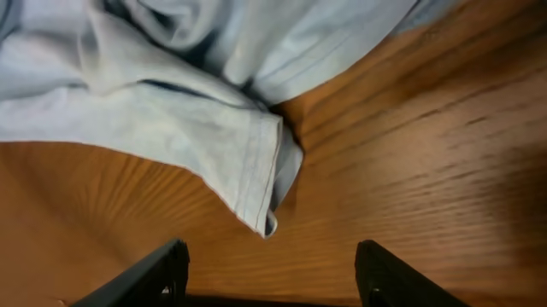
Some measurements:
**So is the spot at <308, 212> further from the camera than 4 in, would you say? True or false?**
True

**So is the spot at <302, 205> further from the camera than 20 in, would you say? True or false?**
False

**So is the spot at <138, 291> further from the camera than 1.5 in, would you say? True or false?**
True

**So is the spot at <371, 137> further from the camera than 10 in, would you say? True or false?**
False

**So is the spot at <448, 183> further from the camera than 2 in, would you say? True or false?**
True

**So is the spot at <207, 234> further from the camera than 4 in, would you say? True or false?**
True

